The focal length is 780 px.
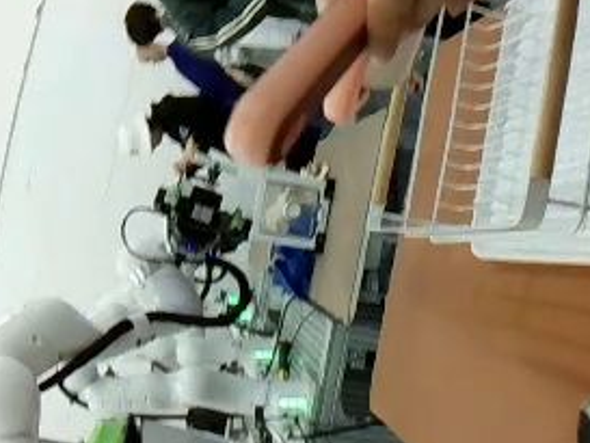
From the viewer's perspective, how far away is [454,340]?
0.914 metres

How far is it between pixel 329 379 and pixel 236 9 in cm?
122.4

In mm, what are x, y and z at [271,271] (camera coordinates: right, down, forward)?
(-91, 186, 2938)

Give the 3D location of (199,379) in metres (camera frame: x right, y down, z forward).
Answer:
(-0.271, 0.441, 2.159)

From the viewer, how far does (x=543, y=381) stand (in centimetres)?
68.9

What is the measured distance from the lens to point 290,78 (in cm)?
23.7

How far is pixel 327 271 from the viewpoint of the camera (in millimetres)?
2500

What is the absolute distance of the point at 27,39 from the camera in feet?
15.984

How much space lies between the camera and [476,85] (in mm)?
1013

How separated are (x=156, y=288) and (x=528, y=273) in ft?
2.278

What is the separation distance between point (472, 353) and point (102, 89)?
4.498 metres

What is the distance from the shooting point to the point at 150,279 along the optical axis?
4.193 feet

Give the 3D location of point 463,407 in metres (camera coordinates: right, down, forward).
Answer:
(0.190, 0.212, 0.857)

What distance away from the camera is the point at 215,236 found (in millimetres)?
1263

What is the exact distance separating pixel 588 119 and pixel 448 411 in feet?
1.281

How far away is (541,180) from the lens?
0.465 metres
